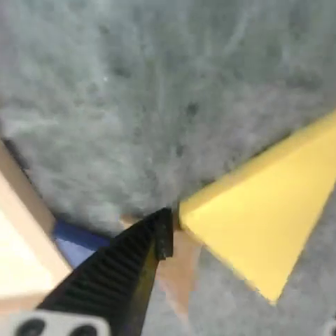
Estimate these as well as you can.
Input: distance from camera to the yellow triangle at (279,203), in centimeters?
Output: about 11.7 cm
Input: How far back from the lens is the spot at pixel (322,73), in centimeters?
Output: about 8.8 cm
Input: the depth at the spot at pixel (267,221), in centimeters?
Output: about 12.3 cm
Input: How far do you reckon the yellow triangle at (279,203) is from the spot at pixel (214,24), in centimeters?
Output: about 6.9 cm
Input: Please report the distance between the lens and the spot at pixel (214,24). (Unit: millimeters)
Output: about 81 mm
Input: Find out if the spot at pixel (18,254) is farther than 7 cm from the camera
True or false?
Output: true
